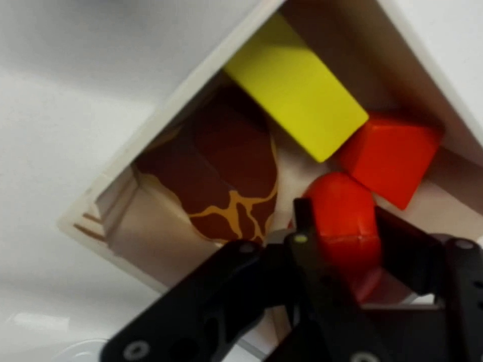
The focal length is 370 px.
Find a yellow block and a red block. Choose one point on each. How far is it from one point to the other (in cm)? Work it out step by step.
Yellow block: at (275, 67), depth: about 14.0 cm
Red block: at (385, 155), depth: about 15.9 cm
Offset in the image plane: about 5.7 cm
Depth offset = 15.9 - 14.0 = 1.9 cm
Straight-line distance = sqrt(offset in the image plane^2 + depth offset^2) = sqrt(5.7^2 + 1.9^2) = 6.0 cm
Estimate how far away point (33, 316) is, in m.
0.212
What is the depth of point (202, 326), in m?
0.091
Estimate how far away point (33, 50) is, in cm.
16.1
